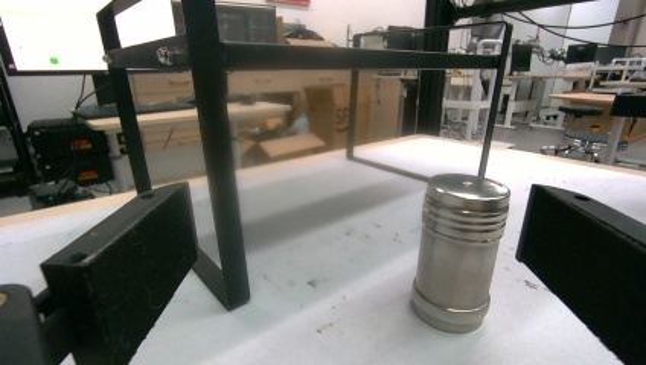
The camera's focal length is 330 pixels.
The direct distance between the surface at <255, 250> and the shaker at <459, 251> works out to 15.8 cm.
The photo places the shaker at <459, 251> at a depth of 16.3 cm.
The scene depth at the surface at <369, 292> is 21.2 cm.
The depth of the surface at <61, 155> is 217.2 cm.
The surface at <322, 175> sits 44.3 cm from the camera.
